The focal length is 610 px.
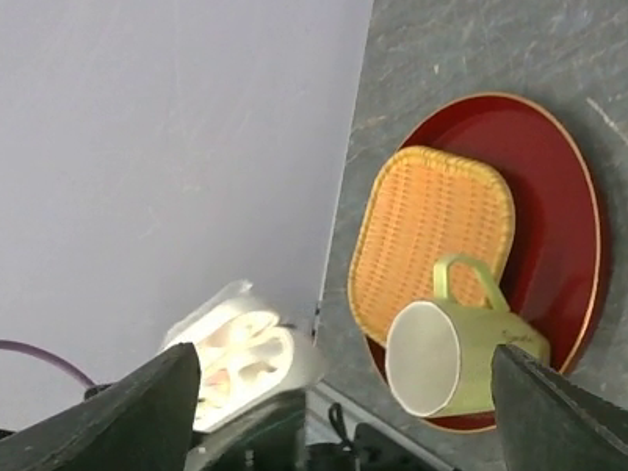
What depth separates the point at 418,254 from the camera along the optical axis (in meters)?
0.606

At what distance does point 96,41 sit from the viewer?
2.289 feet

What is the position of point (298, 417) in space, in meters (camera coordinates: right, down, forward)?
(-0.006, 0.073, 0.243)

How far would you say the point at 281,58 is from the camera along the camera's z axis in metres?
0.800

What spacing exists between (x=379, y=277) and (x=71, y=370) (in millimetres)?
379

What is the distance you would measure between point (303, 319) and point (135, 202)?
0.920ft

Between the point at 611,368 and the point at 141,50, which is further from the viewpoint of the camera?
the point at 141,50

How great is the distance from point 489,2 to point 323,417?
0.498 meters

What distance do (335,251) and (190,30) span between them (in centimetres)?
31.3

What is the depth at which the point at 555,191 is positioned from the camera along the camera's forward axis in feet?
1.597

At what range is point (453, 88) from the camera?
0.616 meters

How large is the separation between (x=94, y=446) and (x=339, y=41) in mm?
803

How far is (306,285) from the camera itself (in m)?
0.860

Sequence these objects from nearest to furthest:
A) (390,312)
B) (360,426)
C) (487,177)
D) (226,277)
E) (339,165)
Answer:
(487,177) → (390,312) → (360,426) → (226,277) → (339,165)

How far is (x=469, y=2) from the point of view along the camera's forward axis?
0.612 m

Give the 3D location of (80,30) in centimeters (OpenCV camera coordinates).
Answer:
(-25.1, -22.1, 68.9)

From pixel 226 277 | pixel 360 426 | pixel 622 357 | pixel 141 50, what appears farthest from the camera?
pixel 226 277

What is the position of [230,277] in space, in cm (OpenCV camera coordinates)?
(-10.7, 5.6, 80.8)

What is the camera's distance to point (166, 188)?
0.754m

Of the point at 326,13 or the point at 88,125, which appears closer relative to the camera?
the point at 88,125

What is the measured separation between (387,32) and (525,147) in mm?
284

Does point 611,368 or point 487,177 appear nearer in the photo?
point 611,368

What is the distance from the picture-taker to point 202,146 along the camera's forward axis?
76.7cm
